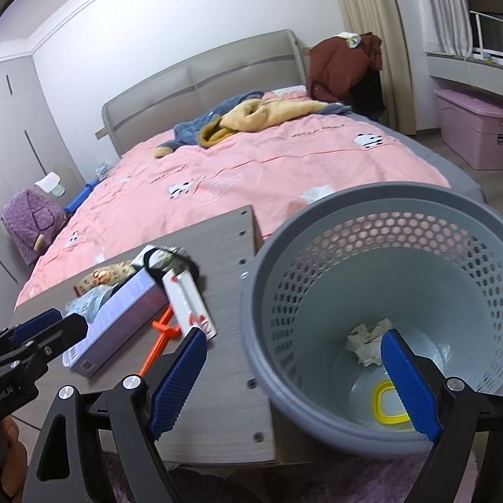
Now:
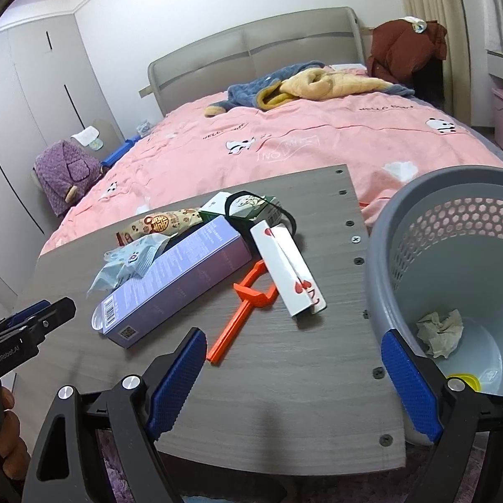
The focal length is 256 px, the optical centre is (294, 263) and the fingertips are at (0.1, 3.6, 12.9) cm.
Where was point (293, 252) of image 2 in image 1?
[193, 293]
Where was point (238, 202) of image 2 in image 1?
[155, 255]
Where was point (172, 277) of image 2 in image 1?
[111, 321]
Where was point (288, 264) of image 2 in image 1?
[188, 304]
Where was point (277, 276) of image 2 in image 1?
[179, 314]
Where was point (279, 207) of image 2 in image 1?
[185, 256]
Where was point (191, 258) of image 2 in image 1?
[123, 304]
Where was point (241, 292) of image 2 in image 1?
[157, 328]
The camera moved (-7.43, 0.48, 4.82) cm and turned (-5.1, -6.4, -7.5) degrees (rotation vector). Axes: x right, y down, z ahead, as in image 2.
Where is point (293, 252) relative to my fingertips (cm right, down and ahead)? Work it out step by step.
In image 1: (193, 293)
Lens distortion: too large to triangulate
Depth by eye ≈ 19.9 cm
Right of the camera = (x − centre x) × depth ÷ focal length = (293 − 294) × 19.9 ÷ 256 = -0.1 cm
Down from the camera = (y − centre y) × depth ÷ focal length = (252 − 263) × 19.9 ÷ 256 = -0.9 cm
From the fingertips = (right, down, depth) − fingertips = (-0.1, -0.9, 19.9) − (0.1, 3.6, 12.9) = (-0.2, -4.5, 7.0) cm
Between the fingers? no
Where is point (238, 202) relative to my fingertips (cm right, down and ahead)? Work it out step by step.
In image 1: (155, 255)
Lens distortion: too large to triangulate
Depth by eye ≈ 24.7 cm
Right of the camera ≈ -5.6 cm
Down from the camera ≈ -6.1 cm
From the fingertips = (right, down, depth) − fingertips = (-5.6, -6.1, 24.7) − (0.1, 3.6, 12.9) = (-5.7, -9.7, 11.8) cm
Between the fingers? no
